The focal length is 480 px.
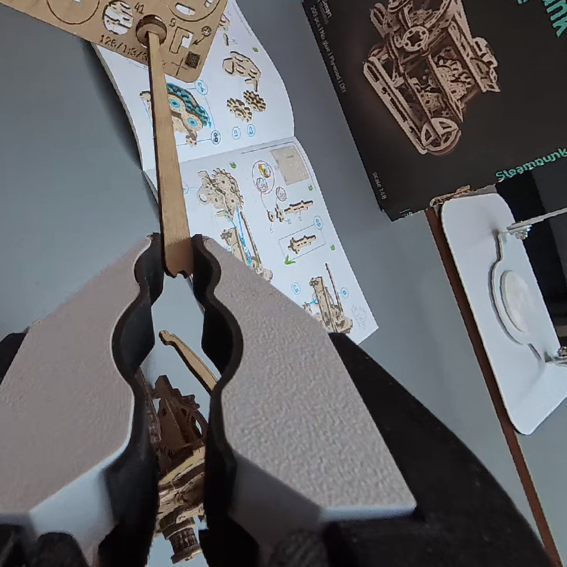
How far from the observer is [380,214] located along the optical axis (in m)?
0.415

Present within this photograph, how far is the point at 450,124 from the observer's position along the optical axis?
14.45 inches

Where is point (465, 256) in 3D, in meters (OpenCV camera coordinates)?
(0.161, -0.025, 0.494)

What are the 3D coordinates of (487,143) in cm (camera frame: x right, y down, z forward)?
(12.9, -9.4, 35.6)

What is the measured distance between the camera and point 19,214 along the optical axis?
0.196 meters

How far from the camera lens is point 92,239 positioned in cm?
22.0

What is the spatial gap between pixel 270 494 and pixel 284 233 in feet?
0.855

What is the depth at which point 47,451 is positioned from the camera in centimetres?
6.6

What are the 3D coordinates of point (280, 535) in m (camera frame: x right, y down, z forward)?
(-0.001, 0.036, 0.070)

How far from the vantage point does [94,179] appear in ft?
0.751

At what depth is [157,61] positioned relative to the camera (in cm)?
15.4

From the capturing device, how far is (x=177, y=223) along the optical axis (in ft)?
0.457

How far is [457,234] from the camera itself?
0.494 meters
